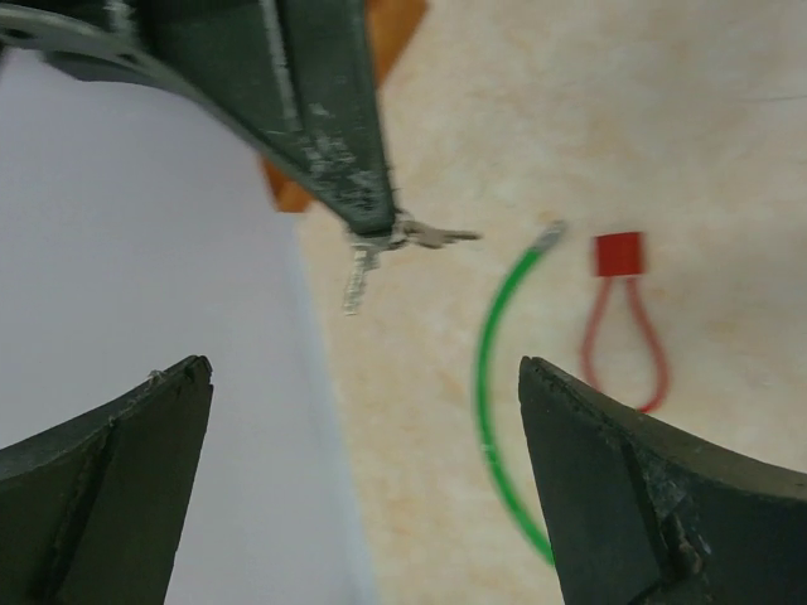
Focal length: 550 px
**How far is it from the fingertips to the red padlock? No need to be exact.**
The fingertips are 31 cm from the red padlock.

